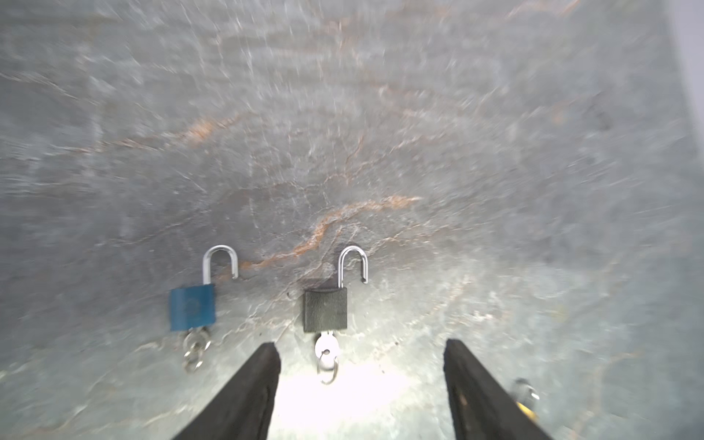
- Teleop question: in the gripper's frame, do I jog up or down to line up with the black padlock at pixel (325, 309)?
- Down.
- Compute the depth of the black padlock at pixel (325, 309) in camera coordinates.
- 18.0 cm.
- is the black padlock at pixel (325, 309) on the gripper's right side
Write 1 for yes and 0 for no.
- 0
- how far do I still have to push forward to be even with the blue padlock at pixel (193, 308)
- 5.8 cm.
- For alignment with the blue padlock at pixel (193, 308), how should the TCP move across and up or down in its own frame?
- Left: 10.5 cm; down: 3.4 cm.
